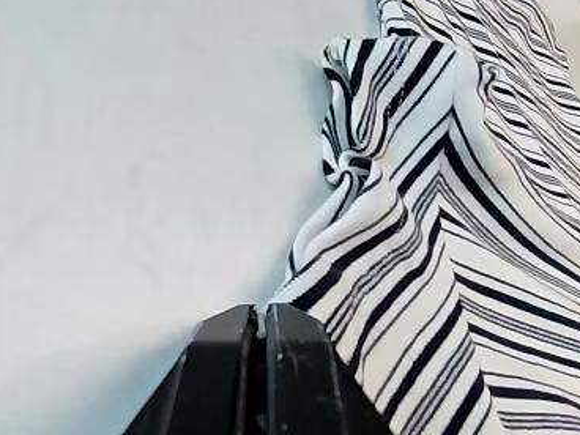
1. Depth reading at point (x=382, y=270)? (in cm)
12.8 centimeters.
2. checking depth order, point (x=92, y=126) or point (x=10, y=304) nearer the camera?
Point (x=10, y=304).
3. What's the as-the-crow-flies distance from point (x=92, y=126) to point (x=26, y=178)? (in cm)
2.0 centimeters.
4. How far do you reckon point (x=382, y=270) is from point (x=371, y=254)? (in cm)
0.5 centimeters.
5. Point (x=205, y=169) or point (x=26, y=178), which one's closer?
Point (x=26, y=178).
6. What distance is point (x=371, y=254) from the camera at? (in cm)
12.8 centimeters.
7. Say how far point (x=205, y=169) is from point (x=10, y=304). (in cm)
5.2 centimeters.
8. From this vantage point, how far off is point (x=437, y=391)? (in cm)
12.1 centimeters.
